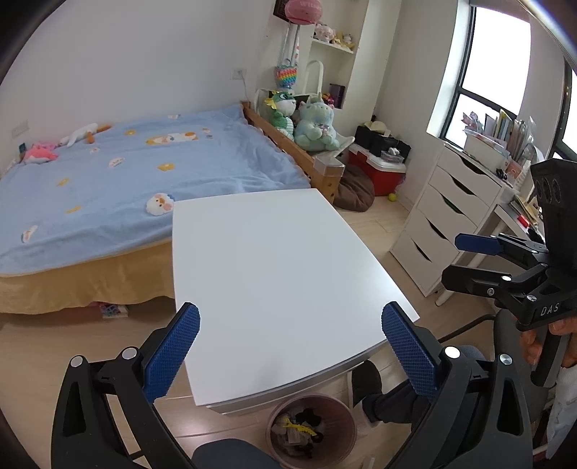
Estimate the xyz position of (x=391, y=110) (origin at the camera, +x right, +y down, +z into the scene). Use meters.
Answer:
(0.849, -1.142, 1.500)

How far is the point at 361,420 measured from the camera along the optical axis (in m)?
0.490

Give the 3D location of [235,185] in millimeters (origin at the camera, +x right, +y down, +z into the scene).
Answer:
(-148, -158, 563)

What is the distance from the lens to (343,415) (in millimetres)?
420

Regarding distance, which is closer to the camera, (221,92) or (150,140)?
(150,140)

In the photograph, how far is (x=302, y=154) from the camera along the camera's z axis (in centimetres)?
67.0

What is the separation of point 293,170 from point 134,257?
1.673ft

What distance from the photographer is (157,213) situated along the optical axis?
0.479 metres

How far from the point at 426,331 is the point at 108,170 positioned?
1018mm

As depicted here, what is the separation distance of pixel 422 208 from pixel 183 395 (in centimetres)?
124.9

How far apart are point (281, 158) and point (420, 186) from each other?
1.308 meters

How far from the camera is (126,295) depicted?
1.686 feet

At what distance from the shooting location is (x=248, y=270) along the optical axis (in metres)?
0.329

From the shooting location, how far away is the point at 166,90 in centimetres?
99.3

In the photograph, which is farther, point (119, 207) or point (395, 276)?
point (395, 276)

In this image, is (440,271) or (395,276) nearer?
(440,271)

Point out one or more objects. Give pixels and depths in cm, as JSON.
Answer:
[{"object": "white table", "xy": [274, 275], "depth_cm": 33.0}, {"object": "pink waste bin", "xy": [311, 428], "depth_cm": 46.3}, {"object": "blue blanket", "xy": [118, 187], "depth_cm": 54.9}]

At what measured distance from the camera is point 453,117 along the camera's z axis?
1196 mm
